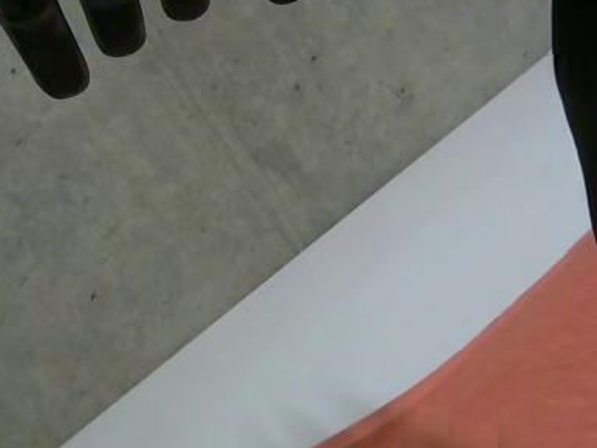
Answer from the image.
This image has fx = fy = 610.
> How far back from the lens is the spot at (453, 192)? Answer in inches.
approx. 21.8 in
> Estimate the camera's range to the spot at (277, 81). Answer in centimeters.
approx. 67.0 cm
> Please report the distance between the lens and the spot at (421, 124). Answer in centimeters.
approx. 73.9 cm
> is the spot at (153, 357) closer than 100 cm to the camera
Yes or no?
yes
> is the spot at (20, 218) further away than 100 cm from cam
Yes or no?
no
